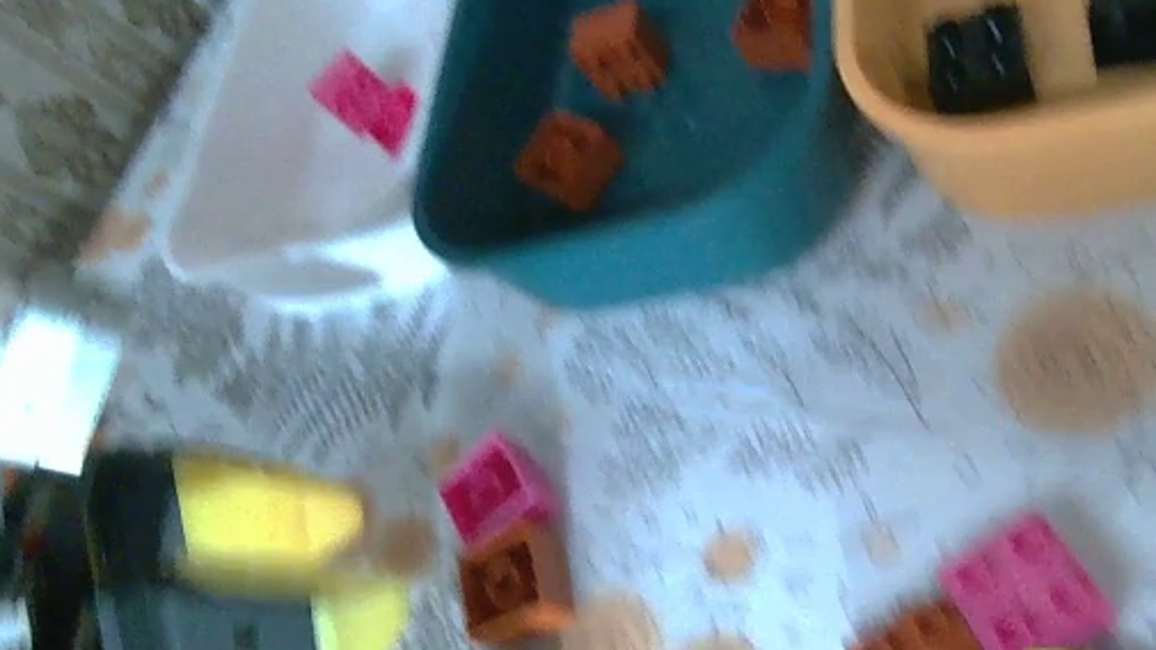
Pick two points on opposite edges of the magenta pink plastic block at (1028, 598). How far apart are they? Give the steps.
Actual span ≈ 3.1 cm
Endpoints: (976, 633), (1081, 564)
Apparent span = sqrt((1081 - 976)^2 + (633 - 564)^2) = 126 px
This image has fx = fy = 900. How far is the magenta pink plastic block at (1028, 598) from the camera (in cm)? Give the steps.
Distance = focal length * actual span / apparent span = 900 * 3.1 / 126 = 22.1 cm
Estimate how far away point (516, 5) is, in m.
0.407
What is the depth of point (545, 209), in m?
0.383
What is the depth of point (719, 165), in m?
0.355
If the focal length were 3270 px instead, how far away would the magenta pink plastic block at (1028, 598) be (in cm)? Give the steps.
Distance = focal length * actual span / apparent span = 3270 * 3.1 / 126 = 80.5 cm
